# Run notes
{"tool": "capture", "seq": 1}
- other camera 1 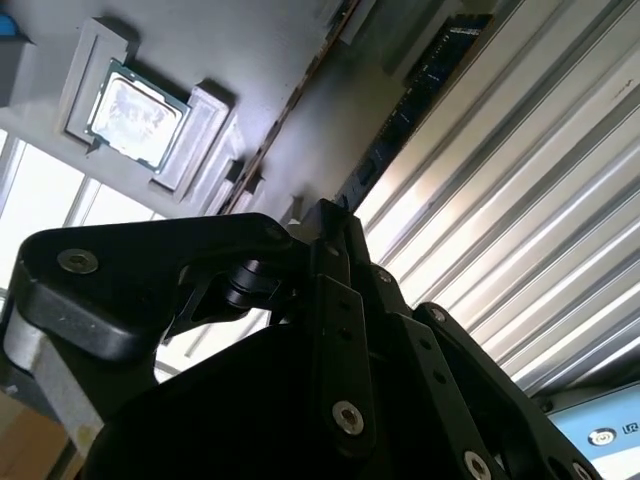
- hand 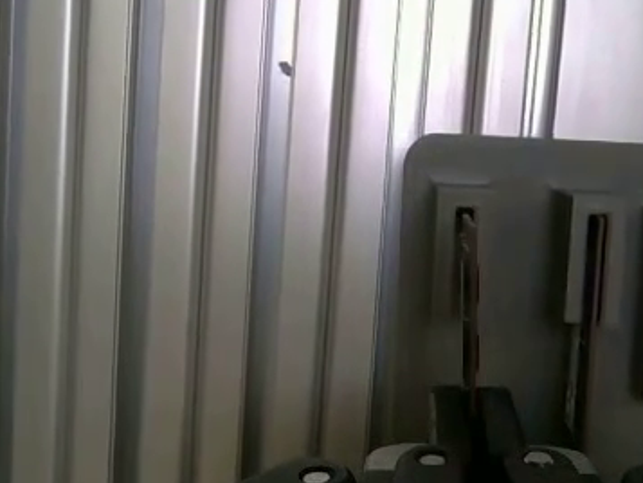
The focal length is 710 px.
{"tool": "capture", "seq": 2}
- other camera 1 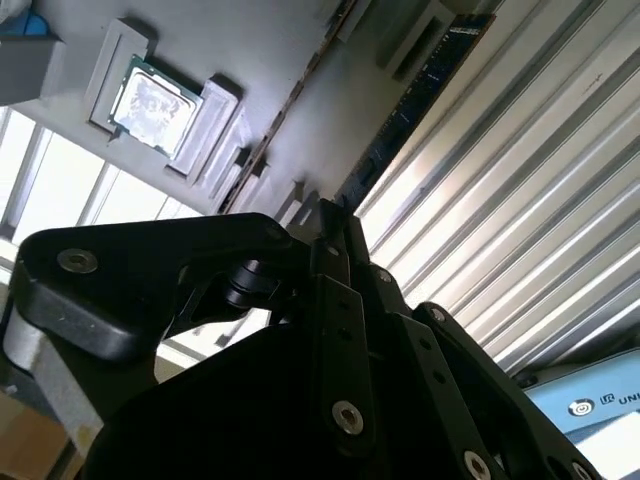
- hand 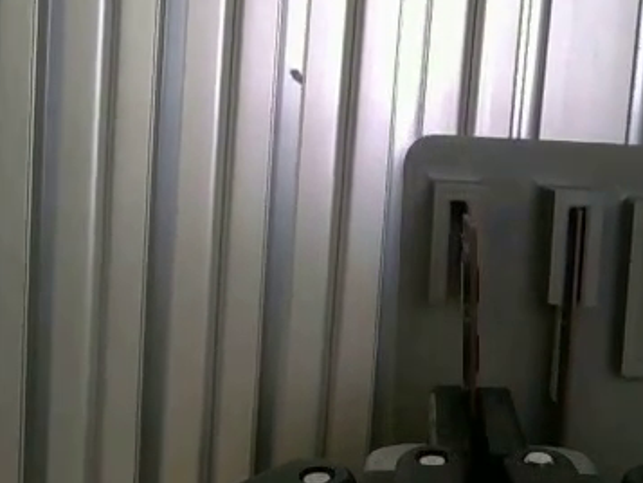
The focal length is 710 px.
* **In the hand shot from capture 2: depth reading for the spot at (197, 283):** 24.9 cm
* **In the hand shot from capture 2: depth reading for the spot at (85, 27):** 24.2 cm
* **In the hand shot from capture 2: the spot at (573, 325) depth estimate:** 21.6 cm
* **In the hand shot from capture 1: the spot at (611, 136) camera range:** 20.6 cm
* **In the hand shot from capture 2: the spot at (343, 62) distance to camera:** 23.5 cm
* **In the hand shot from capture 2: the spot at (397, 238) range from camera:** 24.0 cm
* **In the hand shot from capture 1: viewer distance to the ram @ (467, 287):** 19.9 cm
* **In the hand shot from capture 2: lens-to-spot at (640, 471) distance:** 11.1 cm
